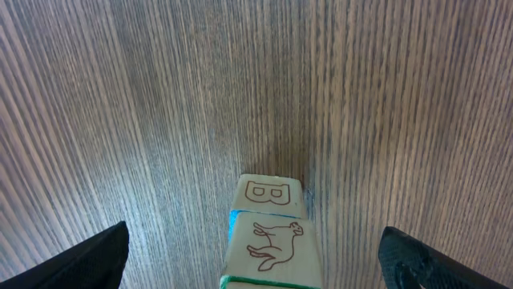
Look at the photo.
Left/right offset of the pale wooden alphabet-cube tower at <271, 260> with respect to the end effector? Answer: 0.5 cm to the right
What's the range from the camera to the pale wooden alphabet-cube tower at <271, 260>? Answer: Around 7.8 cm
